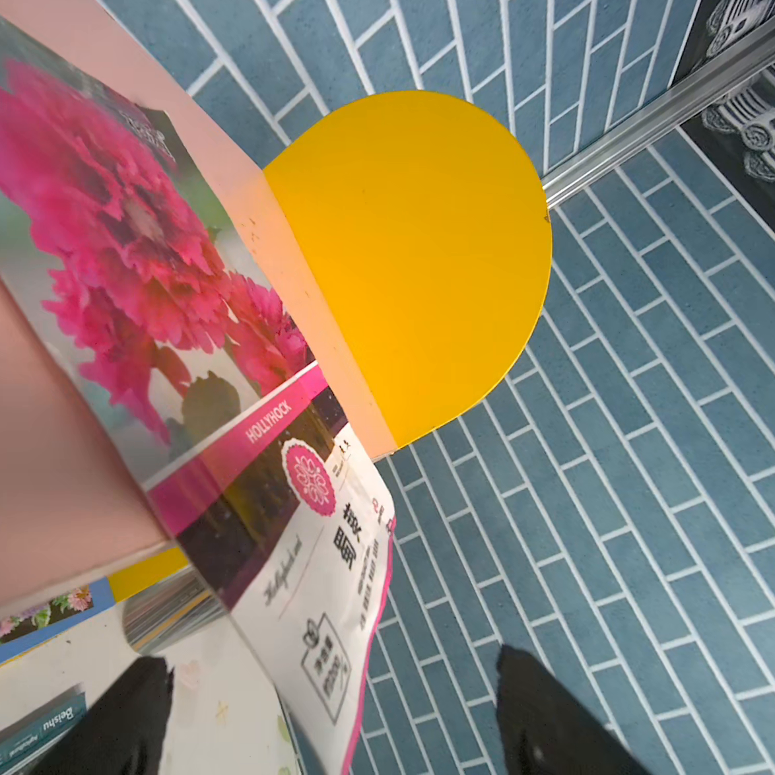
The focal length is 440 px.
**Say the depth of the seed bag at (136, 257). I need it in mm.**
Approximately 114 mm.

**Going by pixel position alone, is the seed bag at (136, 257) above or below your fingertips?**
Above.

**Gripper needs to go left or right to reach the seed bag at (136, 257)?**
Left.

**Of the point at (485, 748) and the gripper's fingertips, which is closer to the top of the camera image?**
The gripper's fingertips.

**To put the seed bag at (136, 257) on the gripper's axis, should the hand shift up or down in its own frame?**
Up.

